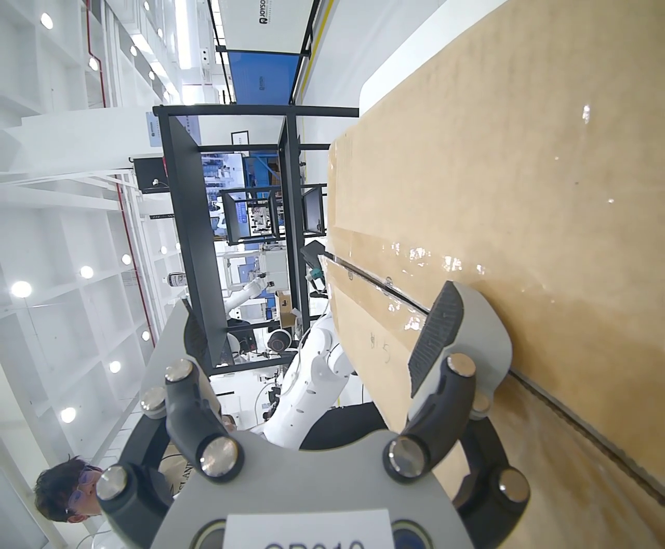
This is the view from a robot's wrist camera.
The point at (423, 186) has a depth from the camera of 5 inches.
Of the point at (198, 286) and the point at (39, 414), the shallower in depth is the point at (198, 286).
A straight line from the point at (60, 493) to the point at (81, 242) would be 161 inches long.
Measured from the camera, the point at (98, 169) is 113 inches away.
Along the camera's viewing axis, the point at (81, 242) is 139 inches out.
The image puts the point at (60, 493) at a depth of 26 inches.
